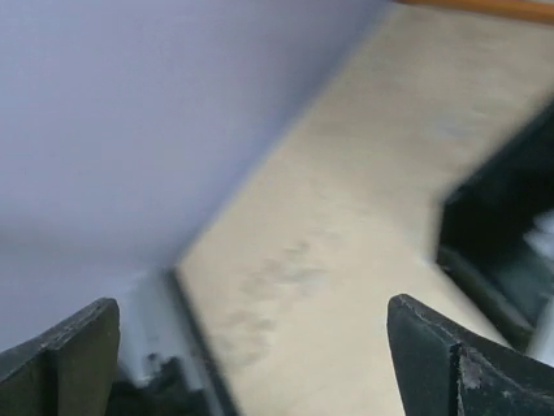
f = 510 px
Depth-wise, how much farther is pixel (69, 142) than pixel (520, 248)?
23.9 centimetres
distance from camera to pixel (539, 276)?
39.2 centimetres
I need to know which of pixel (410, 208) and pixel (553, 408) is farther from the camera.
Pixel (410, 208)
